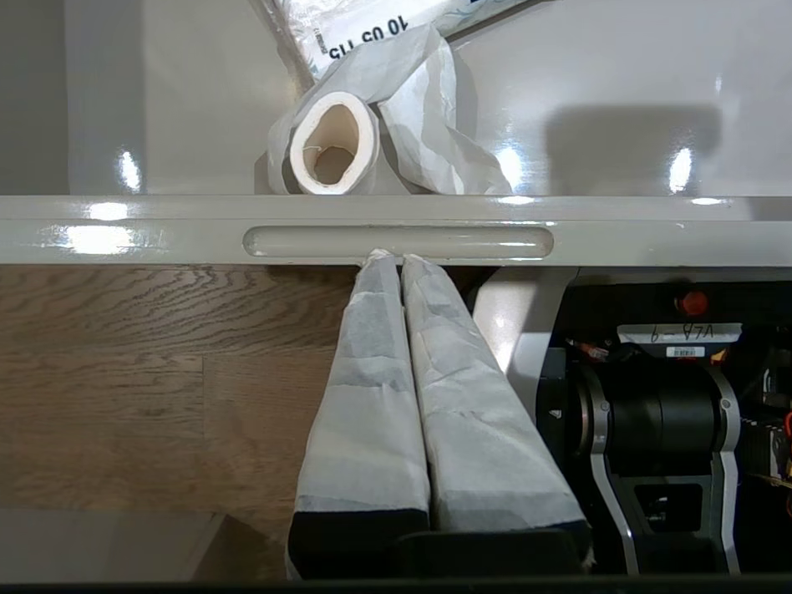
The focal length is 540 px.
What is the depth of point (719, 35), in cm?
40.8
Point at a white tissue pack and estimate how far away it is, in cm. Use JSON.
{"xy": [332, 20], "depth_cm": 37.8}
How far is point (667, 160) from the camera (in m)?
0.419
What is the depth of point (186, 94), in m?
0.419
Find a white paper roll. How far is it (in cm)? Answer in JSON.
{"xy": [335, 137], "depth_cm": 34.1}
